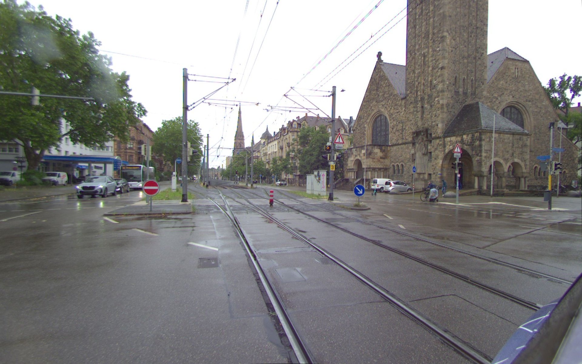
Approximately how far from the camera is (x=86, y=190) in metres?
22.3

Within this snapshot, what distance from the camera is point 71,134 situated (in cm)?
4187

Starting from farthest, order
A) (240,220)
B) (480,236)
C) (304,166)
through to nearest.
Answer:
(304,166)
(240,220)
(480,236)

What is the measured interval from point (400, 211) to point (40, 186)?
125 ft

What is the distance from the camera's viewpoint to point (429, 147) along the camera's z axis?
127 feet

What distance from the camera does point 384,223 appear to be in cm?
1023

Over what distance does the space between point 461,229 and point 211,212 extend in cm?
931

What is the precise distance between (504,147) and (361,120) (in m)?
25.5

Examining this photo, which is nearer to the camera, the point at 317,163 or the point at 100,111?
the point at 100,111

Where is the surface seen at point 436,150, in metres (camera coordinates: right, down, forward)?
(18.68, -3.35, 37.50)

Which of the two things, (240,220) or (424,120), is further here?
(424,120)

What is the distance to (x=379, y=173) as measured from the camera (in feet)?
152

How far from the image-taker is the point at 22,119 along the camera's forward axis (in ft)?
98.5

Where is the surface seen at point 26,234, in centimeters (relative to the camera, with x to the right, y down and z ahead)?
(-695, 144, 802)

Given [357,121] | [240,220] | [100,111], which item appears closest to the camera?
[240,220]

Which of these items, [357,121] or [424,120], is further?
[357,121]

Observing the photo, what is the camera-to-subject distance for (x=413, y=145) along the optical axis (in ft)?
137

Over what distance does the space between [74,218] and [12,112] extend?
27425mm

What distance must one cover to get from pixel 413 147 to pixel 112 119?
39.8m

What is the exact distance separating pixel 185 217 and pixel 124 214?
2.32 m

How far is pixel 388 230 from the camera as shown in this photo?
8.68 metres

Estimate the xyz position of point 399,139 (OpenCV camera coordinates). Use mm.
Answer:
(16642, -5482, 44321)

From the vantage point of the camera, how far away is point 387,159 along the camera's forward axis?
152 ft
